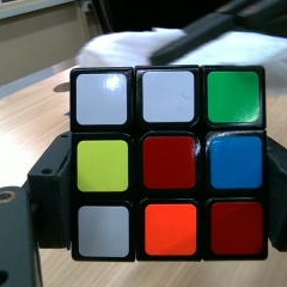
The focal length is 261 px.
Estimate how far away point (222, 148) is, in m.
0.081
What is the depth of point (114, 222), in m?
0.082
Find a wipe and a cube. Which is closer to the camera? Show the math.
Wipe: pixel (239, 50), depth ≈ 11.3 cm
Cube: pixel (169, 162), depth ≈ 8.2 cm
Compare the depths: 8.2 < 11.3
Closer: cube
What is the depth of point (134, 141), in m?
0.083
